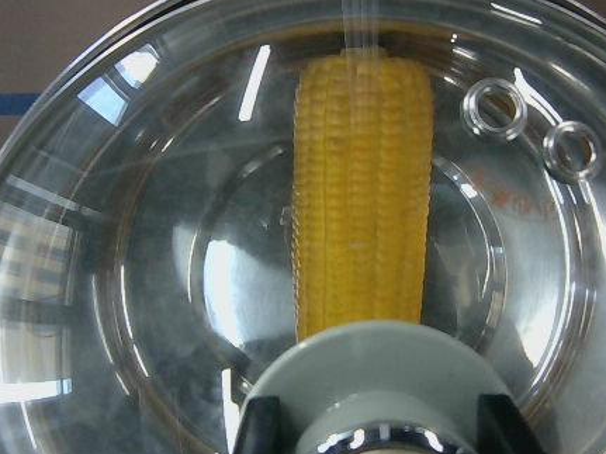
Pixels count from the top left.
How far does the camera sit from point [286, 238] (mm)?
289 mm
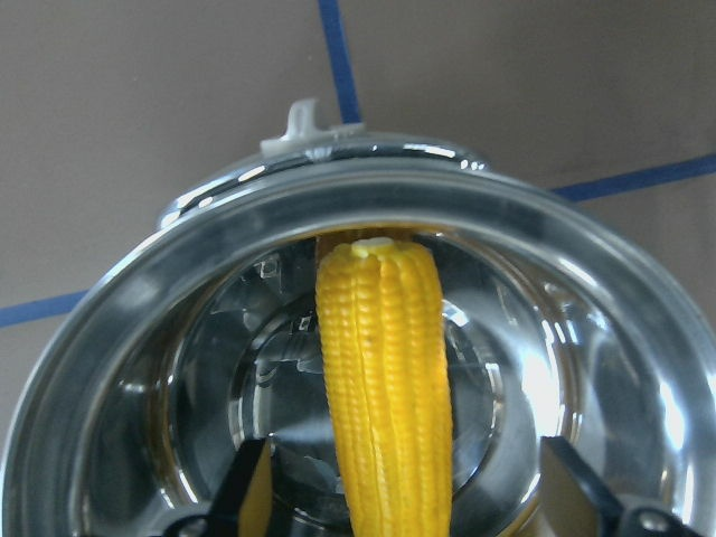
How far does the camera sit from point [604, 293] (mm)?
167 mm
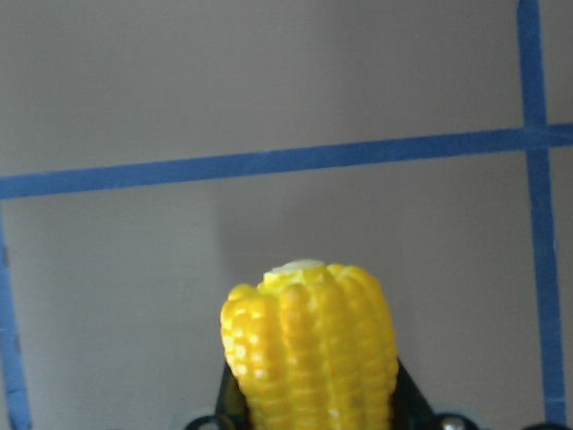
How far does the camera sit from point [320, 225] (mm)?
209 mm
